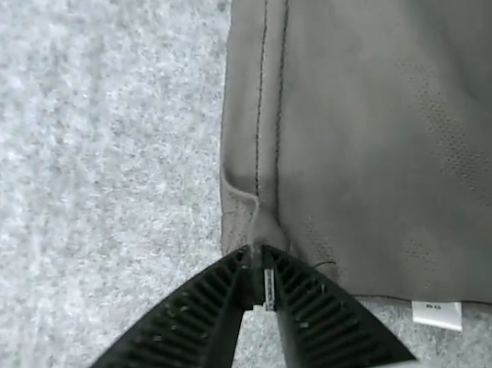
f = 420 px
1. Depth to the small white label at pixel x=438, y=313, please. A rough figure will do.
0.15 m
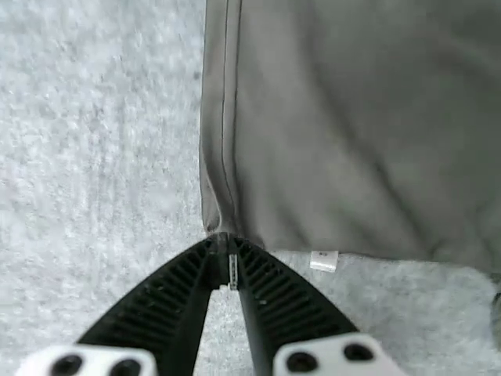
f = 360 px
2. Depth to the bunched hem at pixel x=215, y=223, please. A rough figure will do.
0.21 m
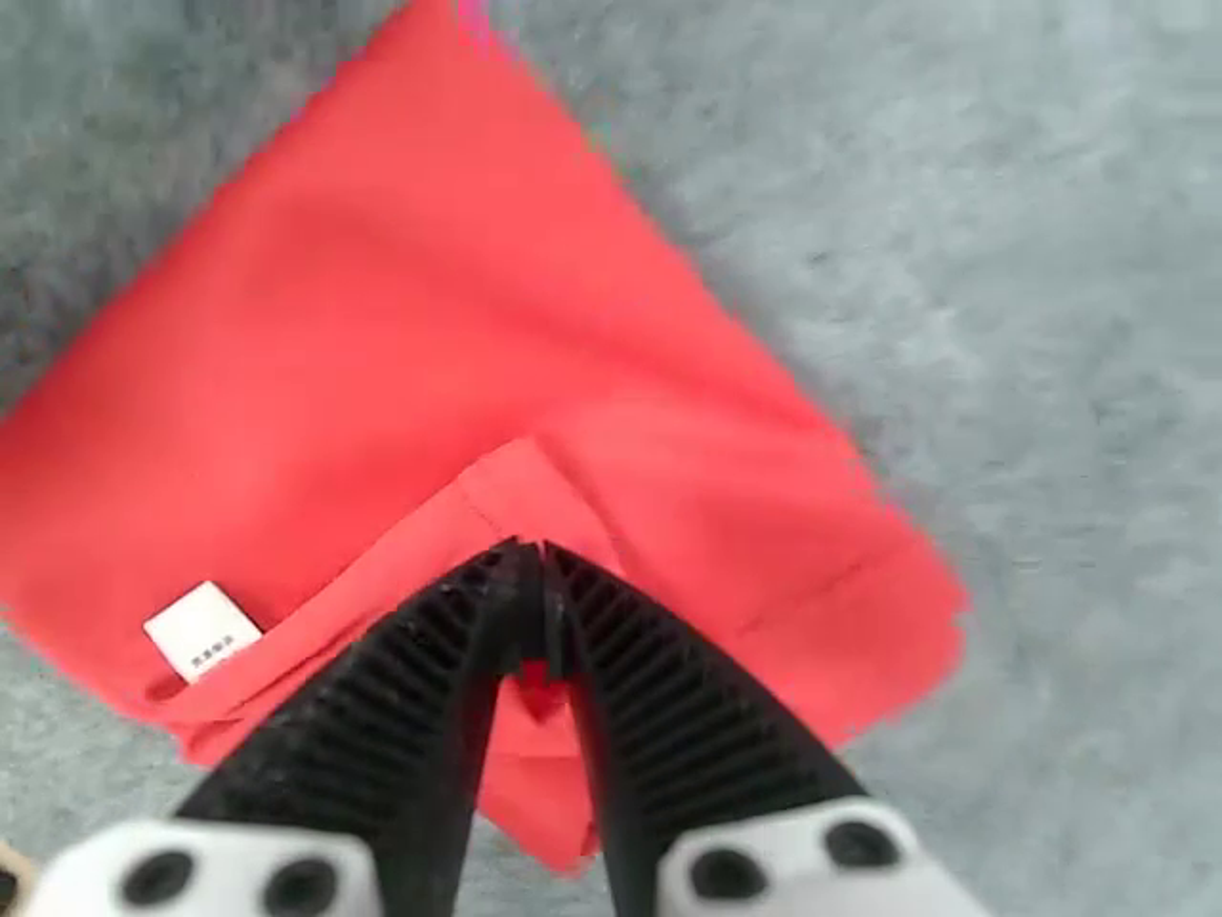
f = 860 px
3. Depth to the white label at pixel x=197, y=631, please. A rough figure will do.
0.19 m
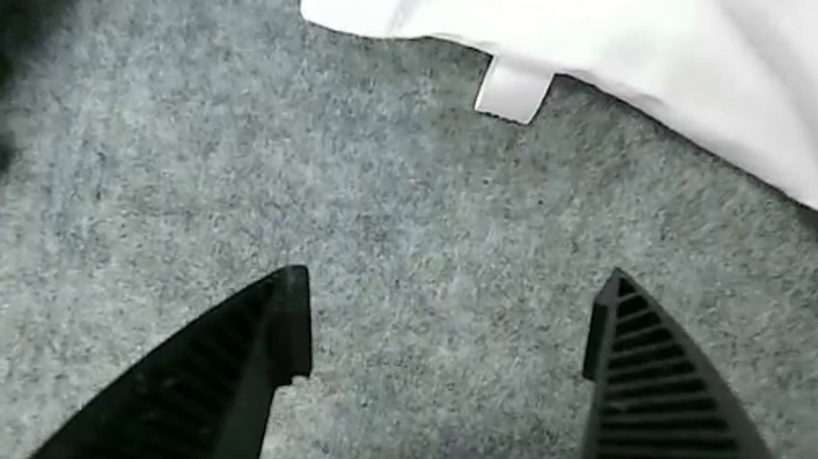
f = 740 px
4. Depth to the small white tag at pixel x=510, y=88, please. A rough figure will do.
0.18 m
